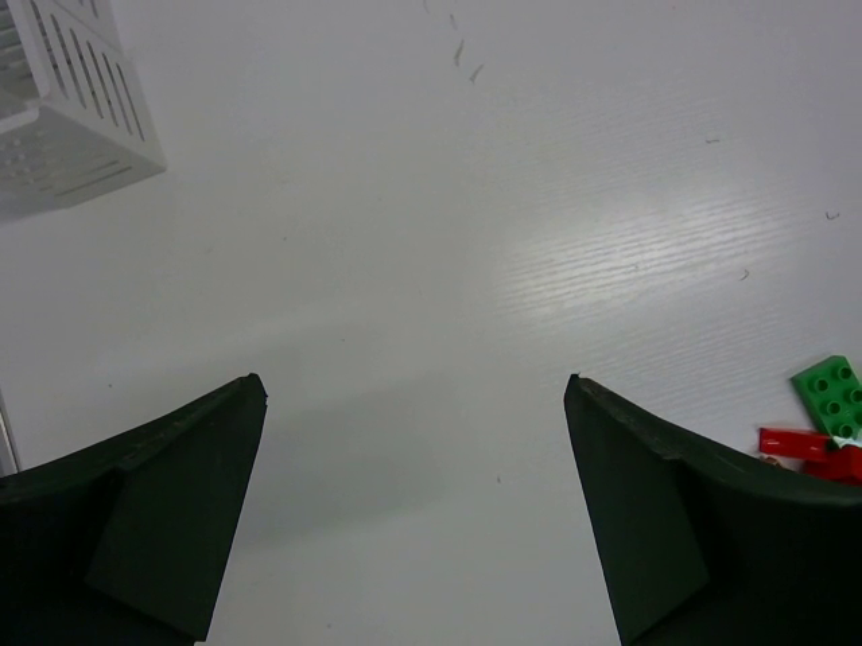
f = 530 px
- Would the part of the white bin at pixel x=78, y=140 survive a crop that discards the right half of the image?
A: no B: yes
- B
- If you read the photo like a line of Hebrew text, does the red block at pixel x=803, y=444 come after or before the middle?
A: after B: before
- B
- Which of the gripper's sides, right or left, faces the dark green brick at pixel x=827, y=386 from the wrist camera's view?
A: left B: right
- B
